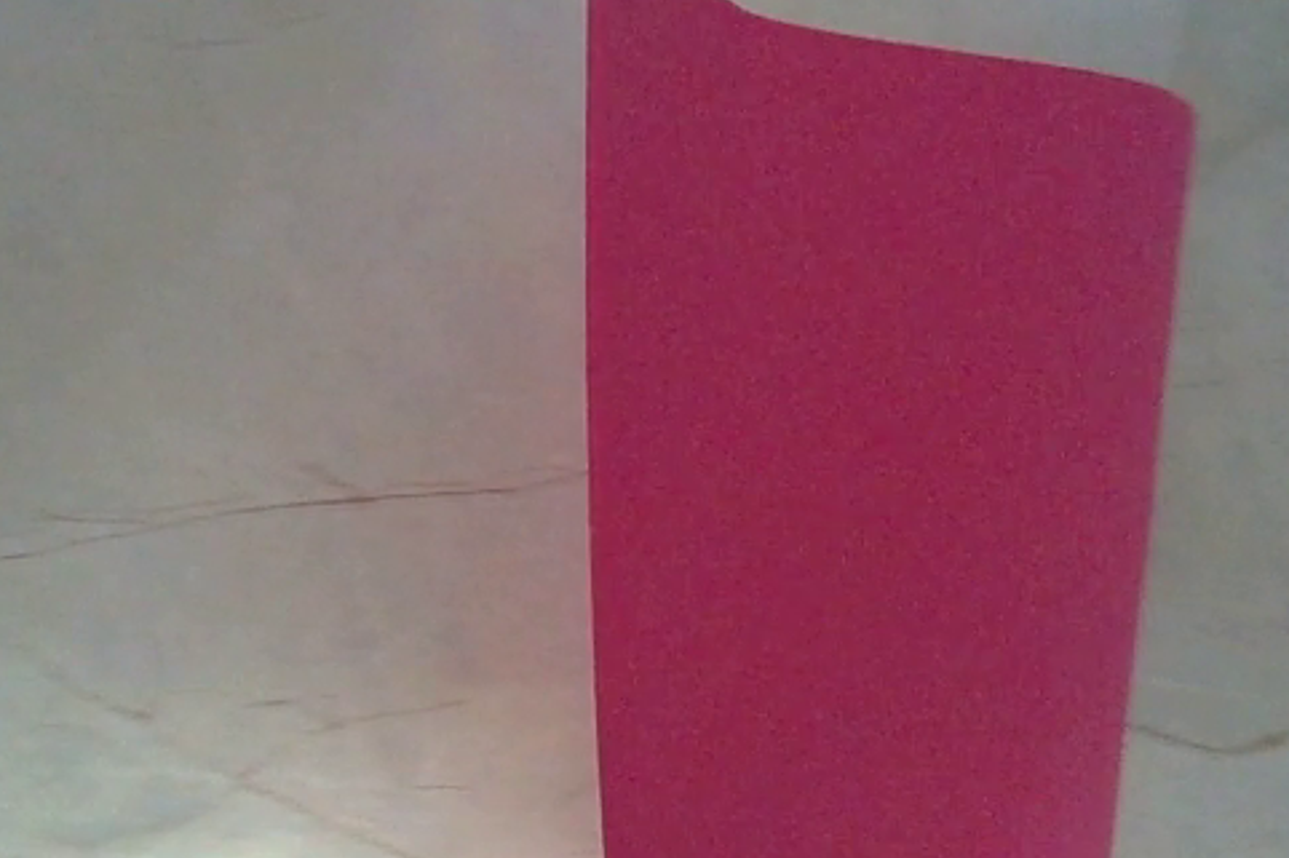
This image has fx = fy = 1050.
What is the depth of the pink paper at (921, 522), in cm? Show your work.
Actual size ≈ 7.2 cm
Edges: (592, 487), (1142, 547)
Size in the image = sqrt((1142 - 592)^2 + (547 - 487)^2) = 553 px
Distance = focal length * actual size / size in the image = 1050 * 7.2 / 553 = 13.7 cm
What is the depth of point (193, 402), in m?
0.125
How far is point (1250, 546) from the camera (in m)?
0.138
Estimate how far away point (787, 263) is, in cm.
12.6
